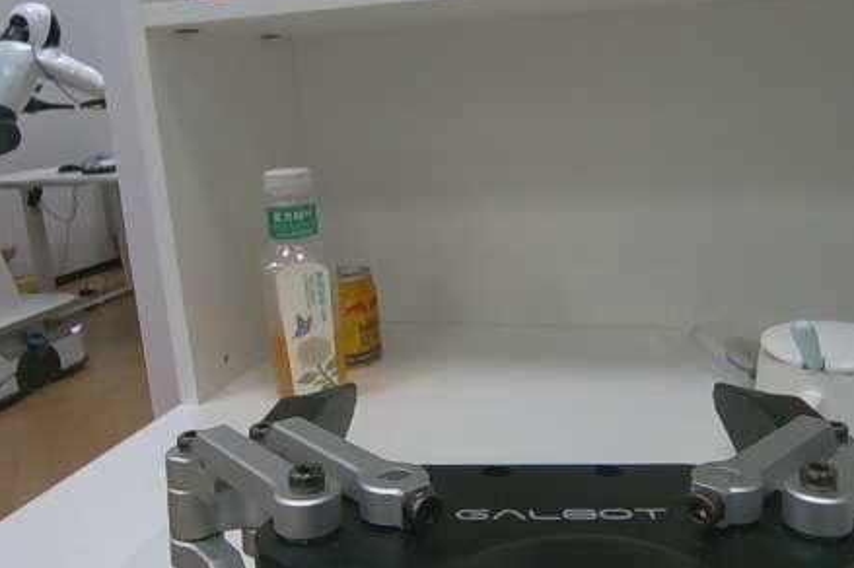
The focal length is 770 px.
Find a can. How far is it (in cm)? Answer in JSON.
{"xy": [358, 294], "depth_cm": 72.8}
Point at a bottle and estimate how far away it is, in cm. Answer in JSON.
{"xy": [306, 358], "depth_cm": 64.6}
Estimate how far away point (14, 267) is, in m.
3.733
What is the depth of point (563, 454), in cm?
54.9
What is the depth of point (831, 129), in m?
0.722
